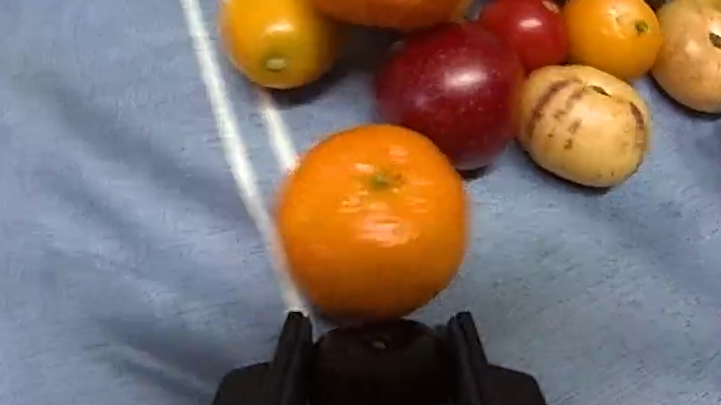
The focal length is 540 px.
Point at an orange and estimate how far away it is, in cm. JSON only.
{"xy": [374, 223], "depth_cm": 10.9}
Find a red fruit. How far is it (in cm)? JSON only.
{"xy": [452, 81], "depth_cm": 13.1}
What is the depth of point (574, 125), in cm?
13.6
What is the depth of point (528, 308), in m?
0.138
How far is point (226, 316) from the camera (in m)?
0.129
